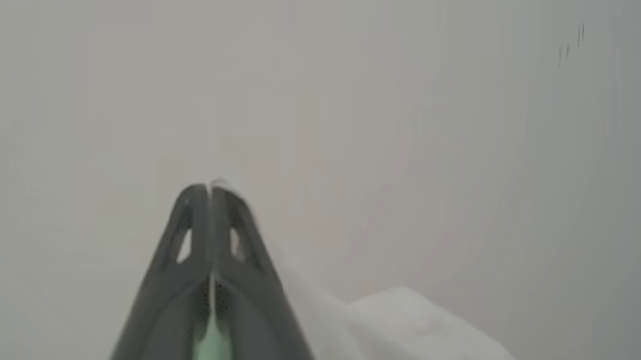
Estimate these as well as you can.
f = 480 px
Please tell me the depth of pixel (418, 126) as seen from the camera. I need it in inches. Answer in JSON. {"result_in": 13.1}
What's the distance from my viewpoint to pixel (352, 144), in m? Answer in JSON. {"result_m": 0.317}
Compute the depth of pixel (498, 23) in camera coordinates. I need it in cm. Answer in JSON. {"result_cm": 33.5}
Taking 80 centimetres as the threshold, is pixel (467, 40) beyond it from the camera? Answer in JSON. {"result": false}
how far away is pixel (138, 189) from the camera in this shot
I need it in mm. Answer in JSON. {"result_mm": 263}
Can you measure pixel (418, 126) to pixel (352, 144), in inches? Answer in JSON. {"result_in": 1.9}
